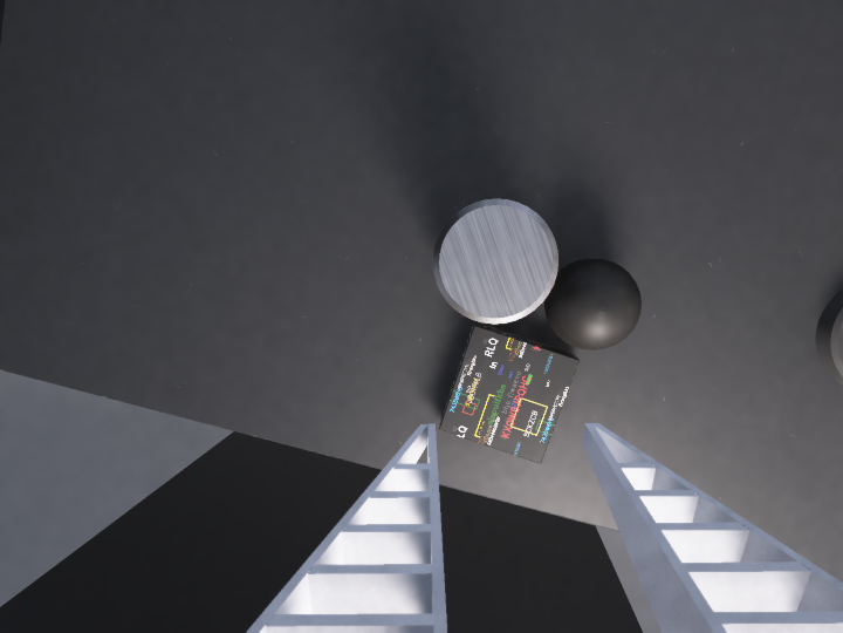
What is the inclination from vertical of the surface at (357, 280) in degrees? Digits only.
90
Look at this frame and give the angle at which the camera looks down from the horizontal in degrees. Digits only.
81
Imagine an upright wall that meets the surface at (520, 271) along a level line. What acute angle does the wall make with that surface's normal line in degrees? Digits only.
0
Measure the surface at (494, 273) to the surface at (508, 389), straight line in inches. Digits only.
5.0
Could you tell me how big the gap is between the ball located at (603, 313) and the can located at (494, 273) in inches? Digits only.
0.4
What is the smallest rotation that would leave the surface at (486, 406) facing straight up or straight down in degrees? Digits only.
0
